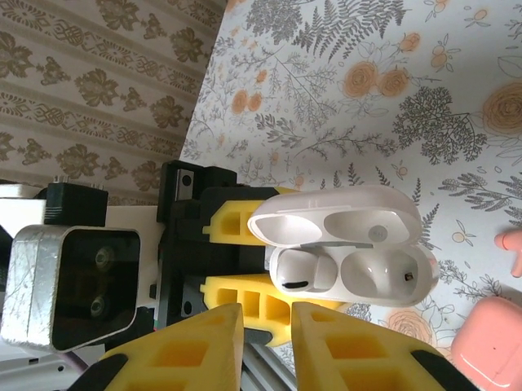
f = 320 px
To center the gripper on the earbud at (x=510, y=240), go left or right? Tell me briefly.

Going by the photo, right.

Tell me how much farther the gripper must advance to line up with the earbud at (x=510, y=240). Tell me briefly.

11.0 centimeters from the fingertips.

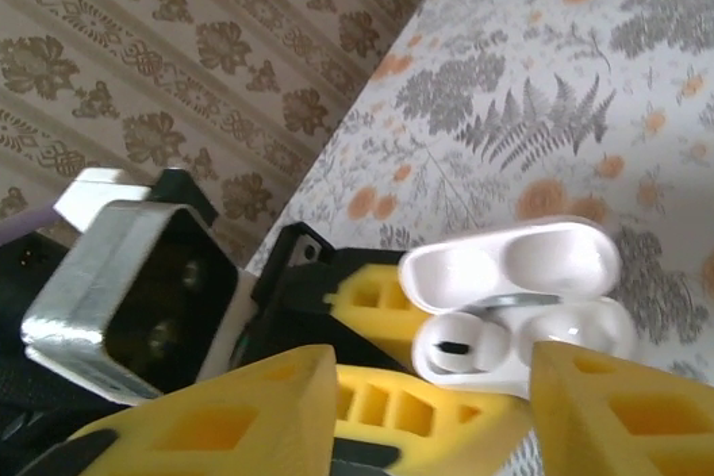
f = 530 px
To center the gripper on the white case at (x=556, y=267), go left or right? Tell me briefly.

Going by the photo, right.

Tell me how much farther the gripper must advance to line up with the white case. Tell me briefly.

4.1 centimeters from the fingertips.

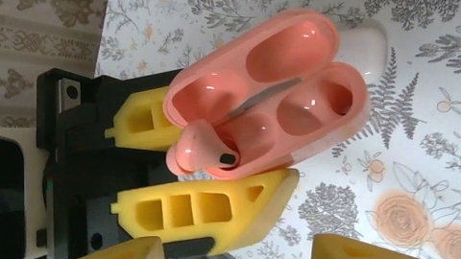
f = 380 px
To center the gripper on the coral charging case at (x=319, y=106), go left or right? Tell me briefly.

Going by the photo, right.

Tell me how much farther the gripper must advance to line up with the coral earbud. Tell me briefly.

2.8 centimeters from the fingertips.

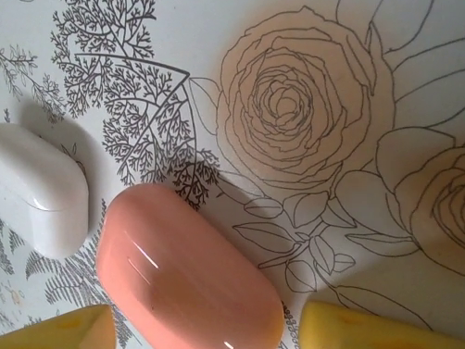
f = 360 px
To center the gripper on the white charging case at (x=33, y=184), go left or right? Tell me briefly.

Going by the photo, left.

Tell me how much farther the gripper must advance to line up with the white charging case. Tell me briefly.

4.2 centimeters from the fingertips.

